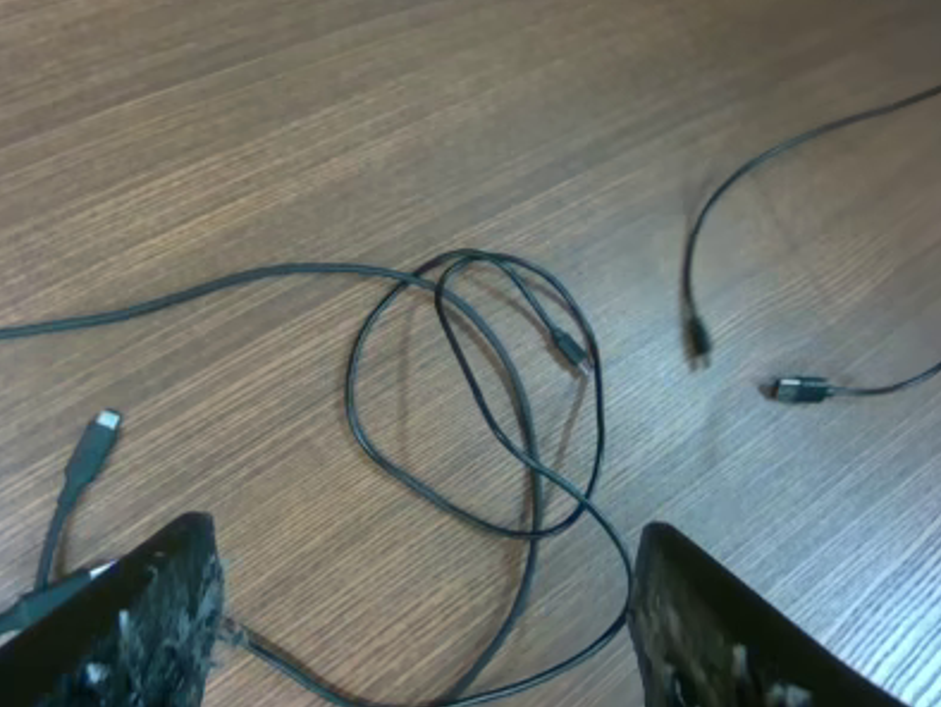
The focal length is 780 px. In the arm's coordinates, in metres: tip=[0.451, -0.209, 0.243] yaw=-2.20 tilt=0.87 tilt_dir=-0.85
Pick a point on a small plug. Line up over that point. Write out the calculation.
Small plug: pixel (798, 390)
Going straight down, the gripper lands at: (279, 583)
Error right in the picture ≈ 0.279 m
Error up in the picture ≈ 0.103 m
Picture right, in the arm's axes = (cos(yaw), sin(yaw)) = (cos(-2.20), sin(-2.20)) = (-0.589, -0.808)
Picture up, in the arm's axes = (-sin(yaw), cos(yaw)) = (0.808, -0.589)
Move = error right × picture right + error up × picture up = 0.279 × (-0.589, -0.808) + 0.103 × (0.808, -0.589) = (-0.081, -0.286) m
Target = tip + move = (0.451, -0.209) + (-0.081, -0.286) = (0.370, -0.495) m
Distance to move = √((-0.081)² + (-0.286)²) = 0.297 m
Lined up already (within 0.02 m)? 0.297 ≥ 0.02, so no
